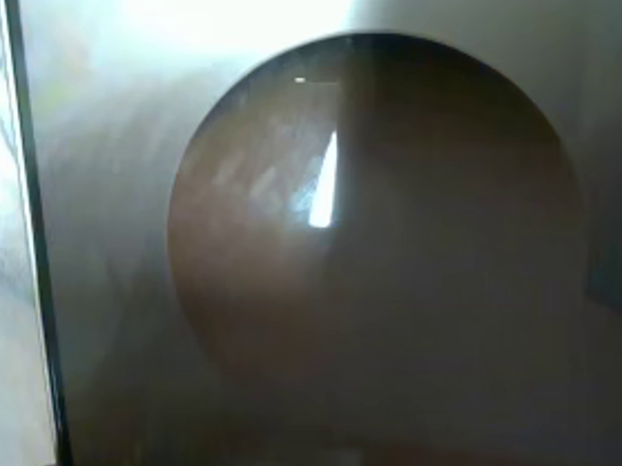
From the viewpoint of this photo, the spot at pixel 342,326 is 8 centimetres away.
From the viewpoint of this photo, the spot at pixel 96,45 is 8 centimetres away.
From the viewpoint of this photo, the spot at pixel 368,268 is 8 centimetres away.
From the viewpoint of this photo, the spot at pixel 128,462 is 9 centimetres away.
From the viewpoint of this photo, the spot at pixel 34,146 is 8 centimetres away.
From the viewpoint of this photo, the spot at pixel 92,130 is 8 centimetres away.
